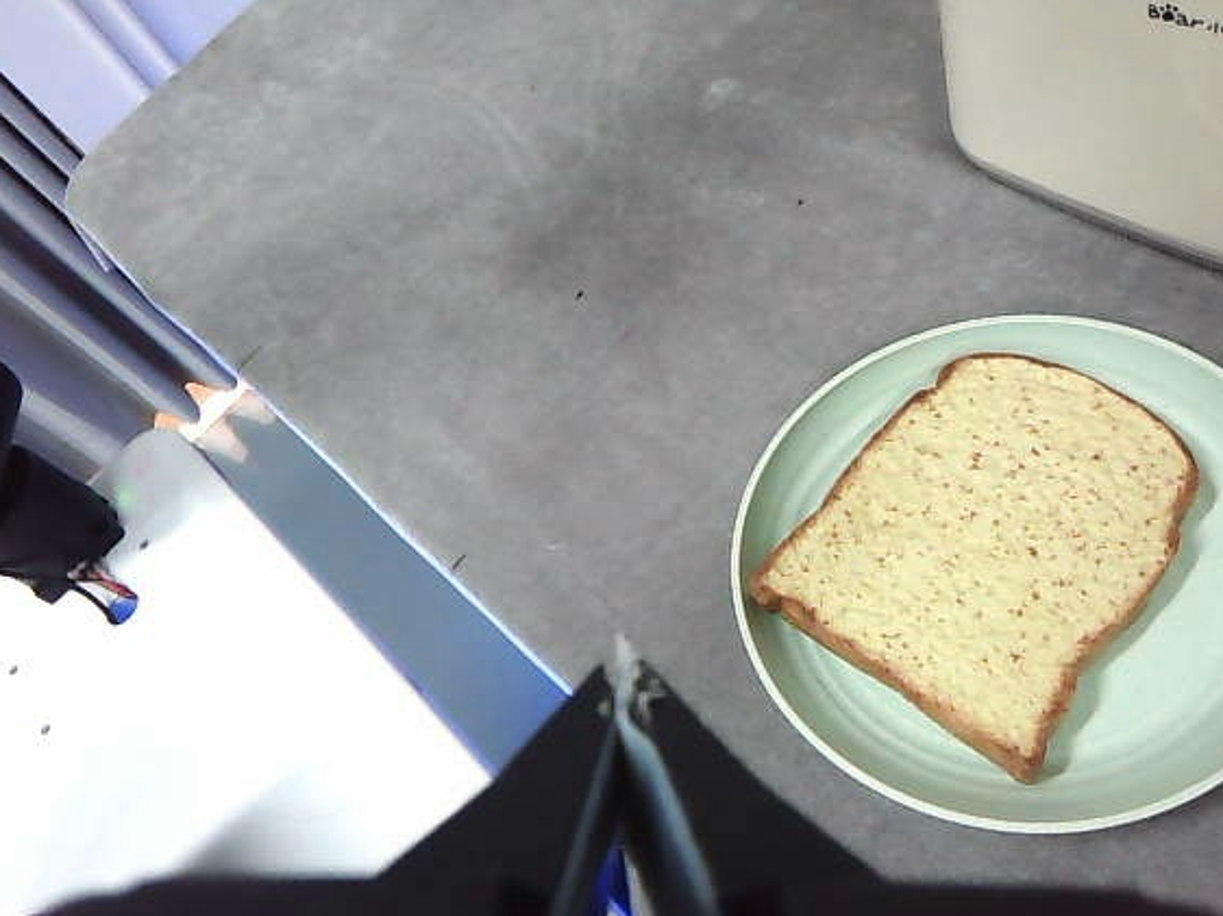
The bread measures 11.1 cm across.
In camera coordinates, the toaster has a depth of 34.3 cm.
